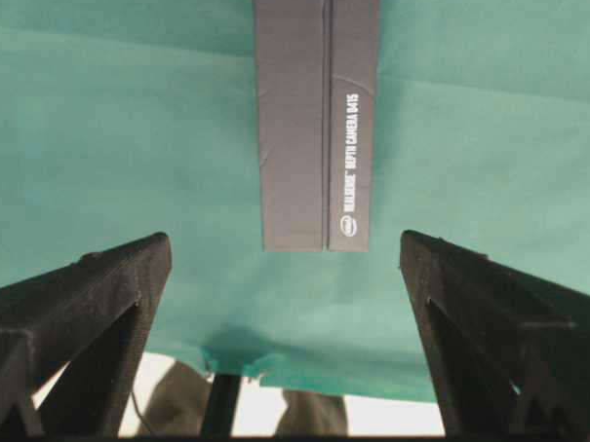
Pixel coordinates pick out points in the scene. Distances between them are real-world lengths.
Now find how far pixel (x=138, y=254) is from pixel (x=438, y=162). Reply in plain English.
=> The 3D distance between pixel (x=438, y=162) and pixel (x=138, y=254) comes to 287 millimeters.
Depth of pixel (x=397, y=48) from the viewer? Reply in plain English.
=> Looking through the camera, pixel (x=397, y=48) is about 361 millimeters away.
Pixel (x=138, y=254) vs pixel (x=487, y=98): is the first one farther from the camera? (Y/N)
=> N
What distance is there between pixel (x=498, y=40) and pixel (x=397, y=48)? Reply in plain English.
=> The vector from pixel (x=498, y=40) to pixel (x=397, y=48) has a length of 56 millimeters.
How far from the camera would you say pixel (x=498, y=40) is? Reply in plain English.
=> The estimated depth of pixel (x=498, y=40) from the camera is 357 millimeters.
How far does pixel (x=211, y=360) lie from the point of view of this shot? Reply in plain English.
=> The z-distance from the camera to pixel (x=211, y=360) is 464 millimeters.
